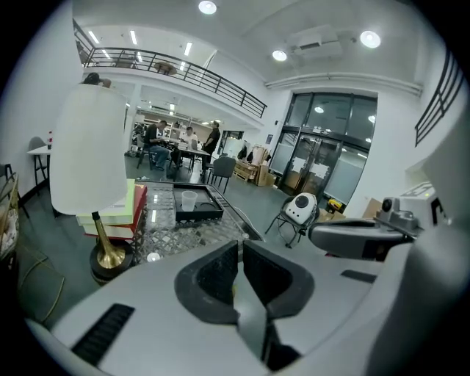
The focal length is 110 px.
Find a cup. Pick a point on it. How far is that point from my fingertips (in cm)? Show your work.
Where the fingertips would meet: at (243, 238), depth ≈ 11.0 cm
Cup: at (190, 201), depth ≈ 43.9 cm
Forward = object depth - fingertip depth = 43.9 - 11.0 = 32.9 cm
Right of the fingertips ≈ -19.6 cm
Down from the fingertips ≈ 0.6 cm
Total distance = √(forward² + right² + down²) = √(32.9² + (-19.6)² + 0.6²) = 38.3 cm
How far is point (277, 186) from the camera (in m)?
4.693
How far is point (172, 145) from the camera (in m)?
3.499
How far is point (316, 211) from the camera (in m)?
1.277
